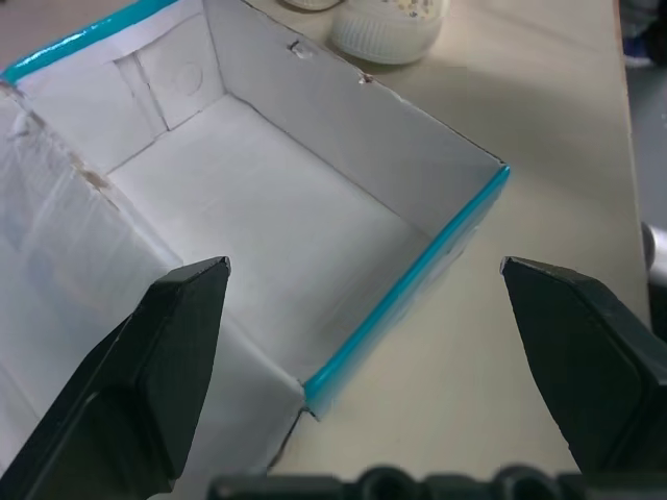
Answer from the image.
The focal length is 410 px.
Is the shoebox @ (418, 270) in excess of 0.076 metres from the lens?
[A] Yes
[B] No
[A]
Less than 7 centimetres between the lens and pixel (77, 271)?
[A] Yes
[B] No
[B]
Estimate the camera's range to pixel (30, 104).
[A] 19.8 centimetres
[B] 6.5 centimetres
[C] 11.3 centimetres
[A]
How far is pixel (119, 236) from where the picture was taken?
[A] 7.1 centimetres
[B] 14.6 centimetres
[B]
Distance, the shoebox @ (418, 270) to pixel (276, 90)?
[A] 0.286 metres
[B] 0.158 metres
[B]
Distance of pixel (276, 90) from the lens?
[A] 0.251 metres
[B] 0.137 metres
[A]
